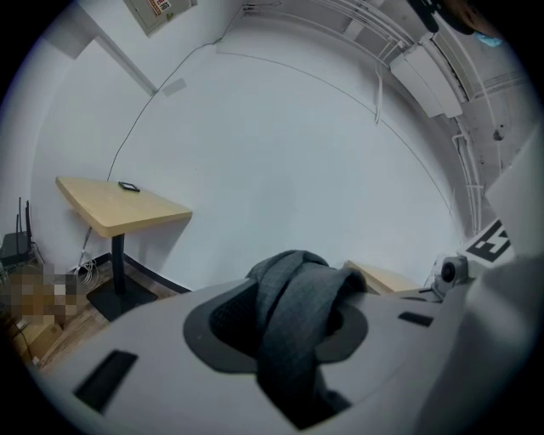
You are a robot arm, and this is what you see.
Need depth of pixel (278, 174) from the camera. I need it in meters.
0.75
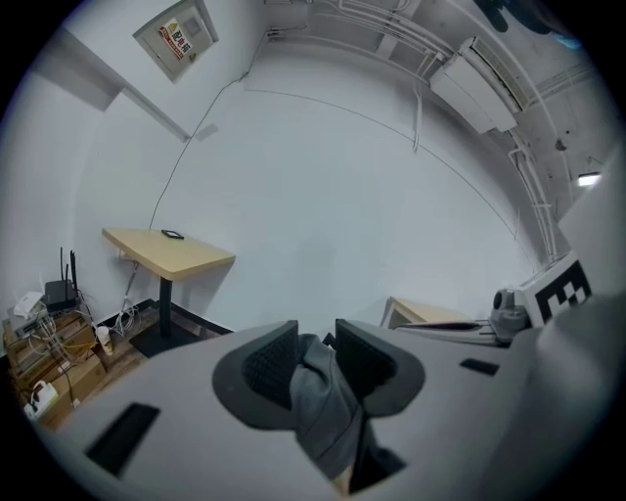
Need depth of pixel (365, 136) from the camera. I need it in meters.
0.91
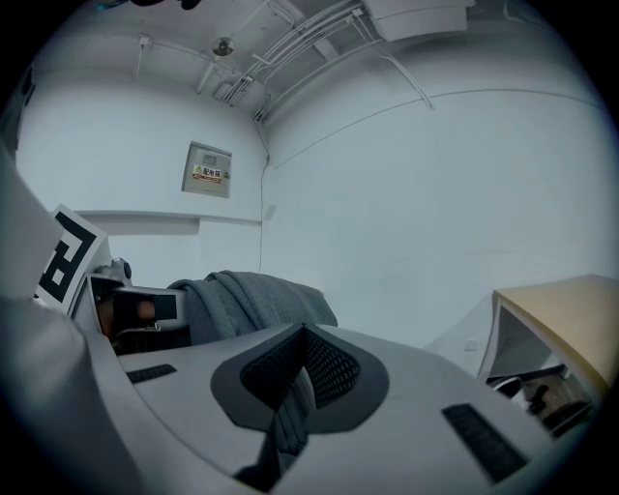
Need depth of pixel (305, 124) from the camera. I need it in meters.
1.22
